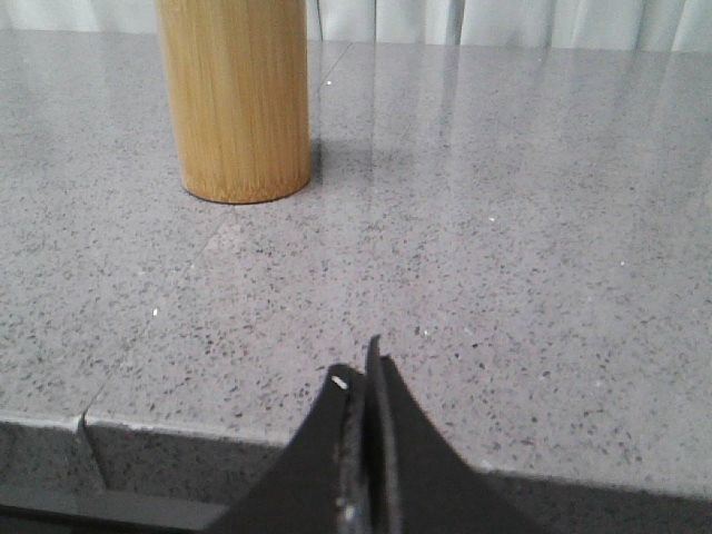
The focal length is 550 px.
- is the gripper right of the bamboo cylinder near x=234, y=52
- Yep
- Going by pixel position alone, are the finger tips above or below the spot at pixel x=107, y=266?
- In the picture, the finger tips are below the spot at pixel x=107, y=266.
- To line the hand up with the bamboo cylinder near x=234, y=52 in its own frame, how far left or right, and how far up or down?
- Shift 6.4 centimeters left and 6.8 centimeters up.
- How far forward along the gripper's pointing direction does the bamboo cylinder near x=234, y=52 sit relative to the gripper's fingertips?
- Something like 19.8 centimeters.
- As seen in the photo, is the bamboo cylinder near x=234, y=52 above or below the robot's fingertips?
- The bamboo cylinder near x=234, y=52 appears above the robot's fingertips in the photo.
